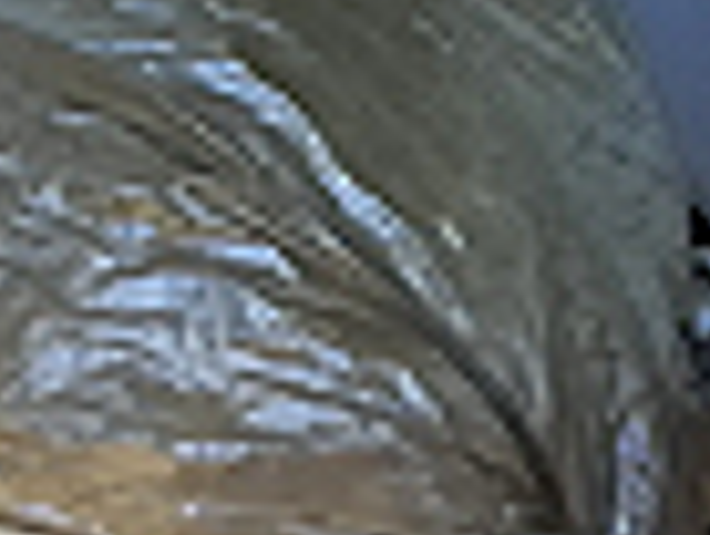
How far does the spot at (252, 241) lie from the point of view of this shot (millimetres)? No need to be exact. Answer: ~129 mm.
Depth reading at the spot at (200, 159) (millimetres)? No need to be exact. Answer: ~135 mm.
From the camera's point of view, is the spot at (303, 293) more than 240 mm away? Answer: No.
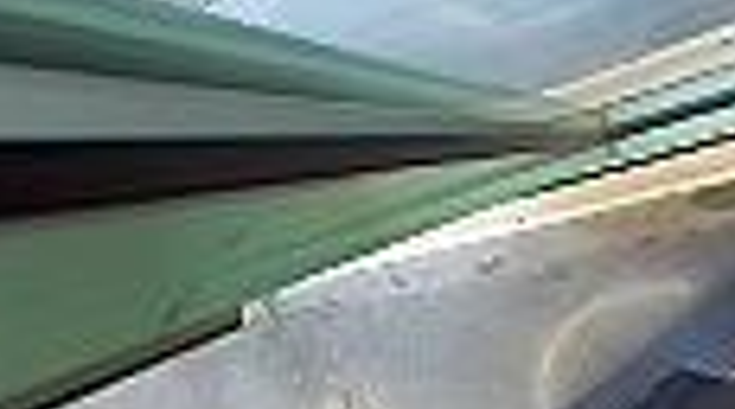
How far does the spot at (437, 399) lie from the point of view of this shot (millimetres)? No need to be exact. Answer: ~1135 mm.
Depth reading at the spot at (450, 271) (millimetres)? No need to be exact. Answer: ~1104 mm.
From the camera's point of view, is the spot at (527, 290) more than 500 mm away? Answer: Yes.
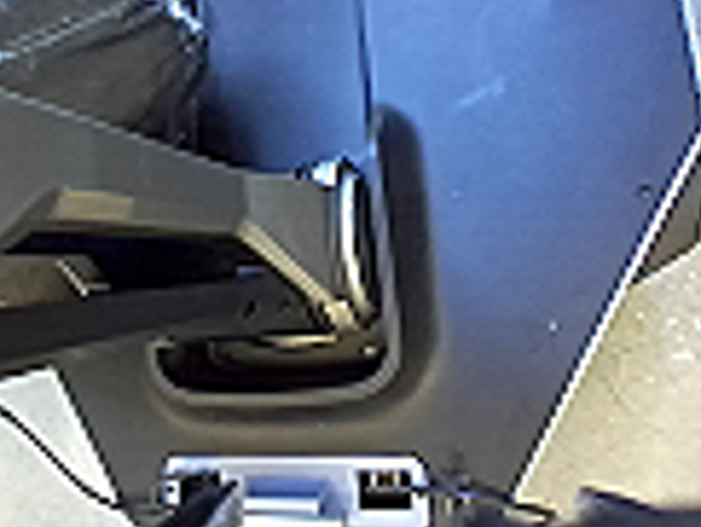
How far does the spot at (182, 373) lie from the point of view of this shot (millimetres)? No need to be exact. Answer: ~417 mm.
Depth reading at the spot at (396, 356) (millimetres)? No need to be exact. Answer: ~356 mm.
From the camera's point of view, is the spot at (66, 83) more than 200 mm away? Answer: Yes.
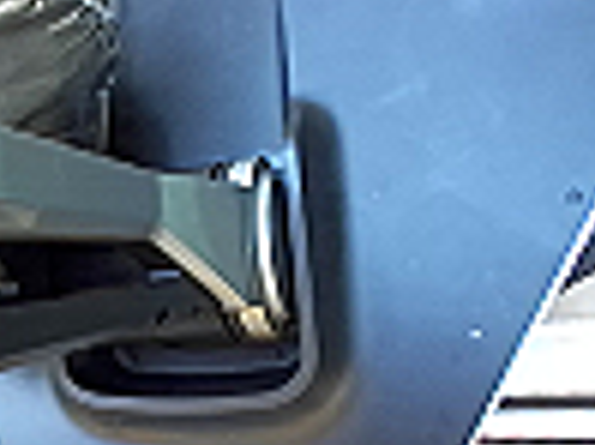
How far does the spot at (357, 375) lie from the point of view of this shot (millimetres)? No need to be exact. Answer: ~373 mm.
Depth reading at the spot at (333, 225) (millimetres)? No need to be exact. Answer: ~393 mm.
From the camera's point of view, is the spot at (483, 165) more than 200 mm away? Answer: Yes.
